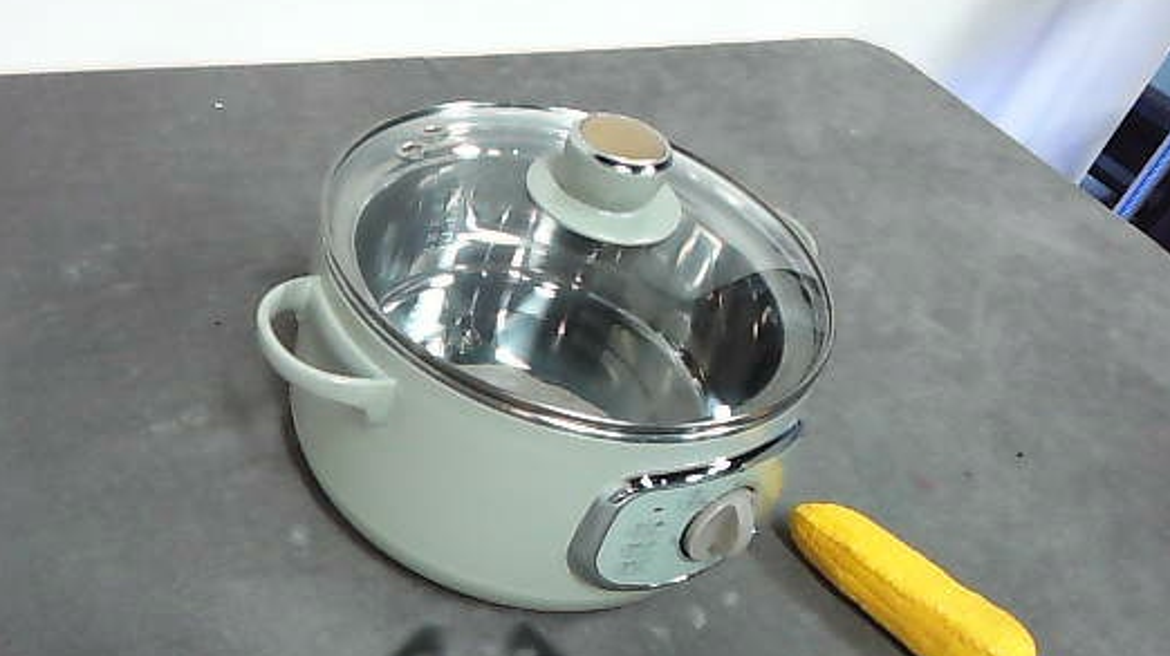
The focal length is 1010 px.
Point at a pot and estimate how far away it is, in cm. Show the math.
Location: (435, 486)
Endpoints: (321, 231), (778, 485)
Size in the image = √((778 − 321)² + (485 − 231)²) = 523 px
True size ≈ 22.3 cm
Depth = focal length × true size ÷ size in the image = 1010 × 22.3 ÷ 523 = 43.1 cm
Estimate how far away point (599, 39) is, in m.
0.955
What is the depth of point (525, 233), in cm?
53.0
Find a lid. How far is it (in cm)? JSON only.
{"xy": [483, 254], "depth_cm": 54.4}
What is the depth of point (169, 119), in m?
0.721
